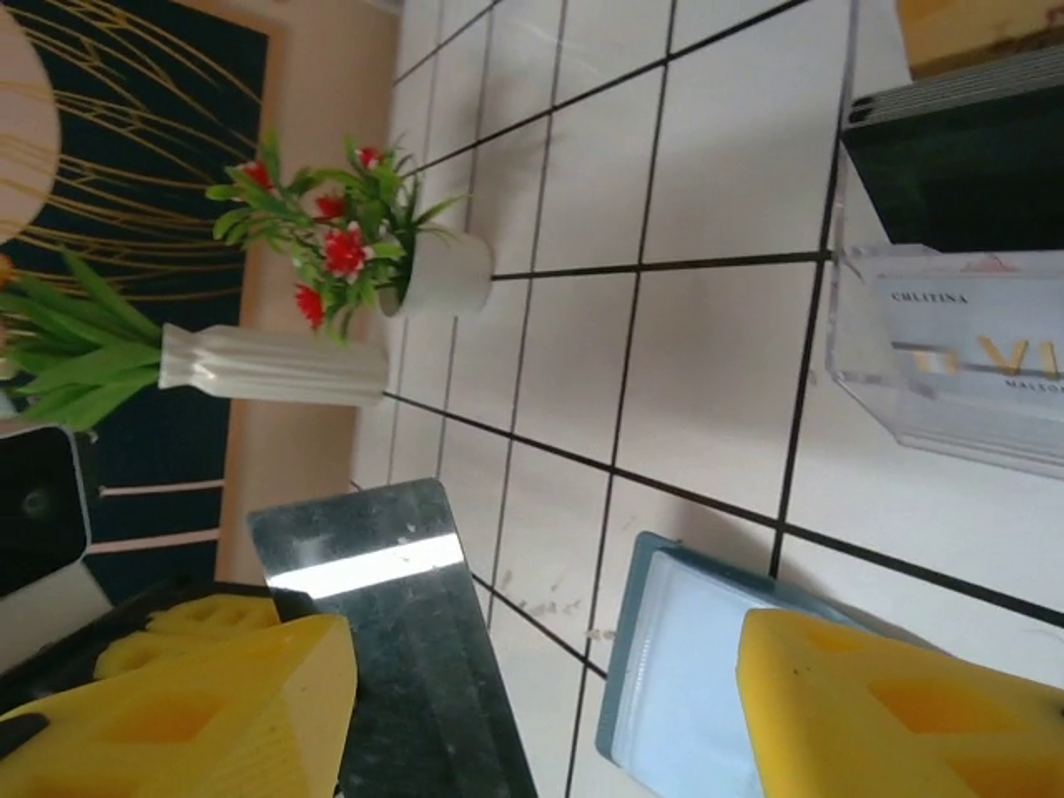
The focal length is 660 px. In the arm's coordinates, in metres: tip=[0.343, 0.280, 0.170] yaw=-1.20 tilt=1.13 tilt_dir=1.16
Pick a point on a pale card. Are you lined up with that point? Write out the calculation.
Pale card: pixel (973, 341)
Spot straight below the gripper: (1033, 596)
Error right in the image ≈ 0.012 m (measured in the arm's xy plane; from this camera angle, the point appears left of the landing spot)
Error up in the image ≈ 0.062 m
Image right, in the arm's axes = (cos(yaw), sin(yaw)) = (cos(-1.20), sin(-1.20)) = (0.362, -0.932)
Image up, in the arm's axes = (-sin(yaw), cos(yaw)) = (0.932, 0.362)
Move = error right × image right + error up × image up = 0.012 × (0.362, -0.932) + 0.062 × (0.932, 0.362) = (0.062, 0.011) m
Goal = tip + move = (0.343, 0.280) + (0.062, 0.011) = (0.405, 0.291) m
Distance to move = √(0.062² + 0.011²) = 0.063 m
Lined up (within 0.02 m)? 0.063 ≥ 0.02, so no
